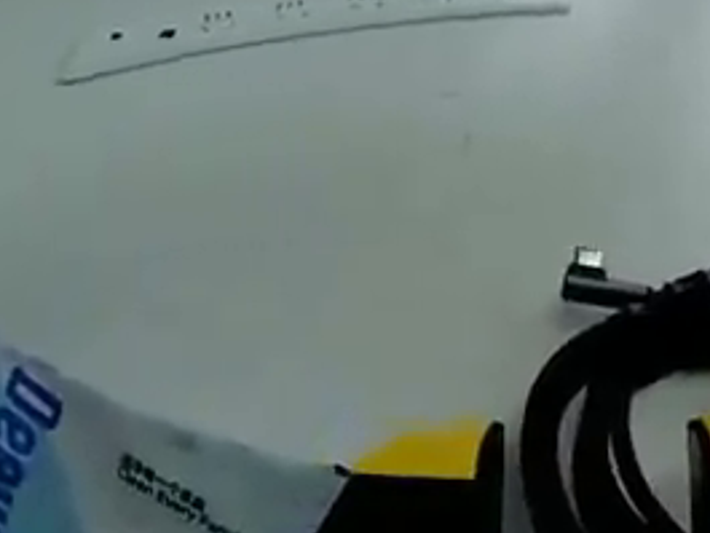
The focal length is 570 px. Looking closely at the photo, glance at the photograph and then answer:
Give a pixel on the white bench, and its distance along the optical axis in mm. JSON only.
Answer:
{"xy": [475, 119], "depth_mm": 218}

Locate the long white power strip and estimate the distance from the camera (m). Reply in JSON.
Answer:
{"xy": [312, 25], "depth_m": 0.280}

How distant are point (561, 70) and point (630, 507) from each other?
8.11 inches

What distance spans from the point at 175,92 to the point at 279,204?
95mm

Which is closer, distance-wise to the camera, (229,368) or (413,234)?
(229,368)

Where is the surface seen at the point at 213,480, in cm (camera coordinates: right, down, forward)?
(-3.4, 4.6, 11.6)

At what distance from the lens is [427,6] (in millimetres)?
292

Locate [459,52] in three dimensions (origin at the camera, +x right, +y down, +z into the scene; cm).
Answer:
(4.7, -10.2, 25.6)

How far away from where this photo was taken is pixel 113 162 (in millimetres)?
210

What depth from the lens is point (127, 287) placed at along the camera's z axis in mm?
170

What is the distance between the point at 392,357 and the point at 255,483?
0.05 metres

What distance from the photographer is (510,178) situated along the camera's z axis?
0.19 m

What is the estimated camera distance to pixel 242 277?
0.17m

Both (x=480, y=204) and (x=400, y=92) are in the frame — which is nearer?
(x=480, y=204)

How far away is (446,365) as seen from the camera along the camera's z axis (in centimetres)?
14.7

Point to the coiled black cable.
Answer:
(700, 395)

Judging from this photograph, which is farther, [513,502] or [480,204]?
[480,204]

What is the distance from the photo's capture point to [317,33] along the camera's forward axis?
27.2 cm

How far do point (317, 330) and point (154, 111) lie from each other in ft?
0.44

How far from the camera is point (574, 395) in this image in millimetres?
131
